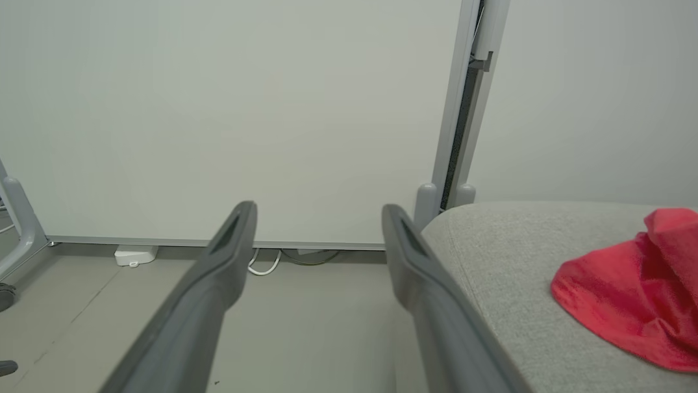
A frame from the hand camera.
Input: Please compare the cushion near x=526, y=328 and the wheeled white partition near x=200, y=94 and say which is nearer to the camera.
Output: The cushion
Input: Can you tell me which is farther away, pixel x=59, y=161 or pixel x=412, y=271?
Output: Pixel x=59, y=161
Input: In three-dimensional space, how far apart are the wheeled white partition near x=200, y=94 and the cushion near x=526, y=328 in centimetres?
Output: 60.7 cm
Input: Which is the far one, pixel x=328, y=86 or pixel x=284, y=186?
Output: Pixel x=284, y=186
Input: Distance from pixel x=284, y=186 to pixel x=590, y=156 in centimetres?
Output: 63.0 cm
